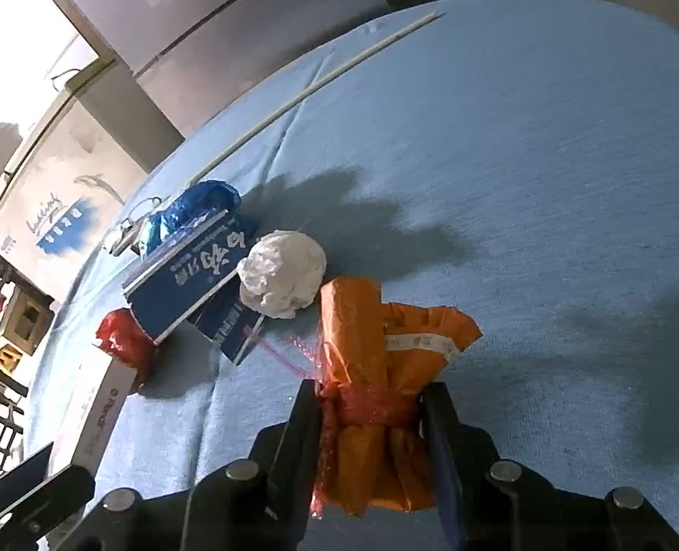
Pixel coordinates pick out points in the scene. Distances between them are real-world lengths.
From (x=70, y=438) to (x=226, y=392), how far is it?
0.104 metres

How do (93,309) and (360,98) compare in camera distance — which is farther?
(93,309)

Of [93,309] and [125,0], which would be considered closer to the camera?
[93,309]

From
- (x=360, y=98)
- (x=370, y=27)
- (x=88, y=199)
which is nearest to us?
(x=360, y=98)

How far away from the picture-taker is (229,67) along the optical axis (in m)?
0.767

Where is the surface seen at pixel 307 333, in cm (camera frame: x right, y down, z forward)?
(-1.8, 3.3, 23.4)

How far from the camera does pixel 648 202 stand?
0.160m

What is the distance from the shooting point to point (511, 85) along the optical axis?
0.281 m

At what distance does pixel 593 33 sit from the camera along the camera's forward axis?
0.888 ft

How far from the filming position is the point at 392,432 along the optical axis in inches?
4.15

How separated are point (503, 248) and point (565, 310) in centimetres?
4.9

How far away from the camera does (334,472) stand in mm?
102

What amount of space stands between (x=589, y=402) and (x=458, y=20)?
471 mm

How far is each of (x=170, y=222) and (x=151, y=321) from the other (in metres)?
0.099

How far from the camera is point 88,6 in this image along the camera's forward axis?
0.635m

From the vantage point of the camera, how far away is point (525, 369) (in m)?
0.153

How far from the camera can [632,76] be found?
0.214 m

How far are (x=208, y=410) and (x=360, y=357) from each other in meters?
0.167

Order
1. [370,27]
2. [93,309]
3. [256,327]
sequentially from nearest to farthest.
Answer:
[256,327] < [93,309] < [370,27]

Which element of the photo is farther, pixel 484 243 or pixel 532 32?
pixel 532 32

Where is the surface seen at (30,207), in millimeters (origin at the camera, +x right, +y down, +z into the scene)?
(-1136, -250, 1194)

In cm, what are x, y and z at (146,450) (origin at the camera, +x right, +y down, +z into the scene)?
(-13.8, 12.2, 25.1)

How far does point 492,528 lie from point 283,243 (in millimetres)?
189
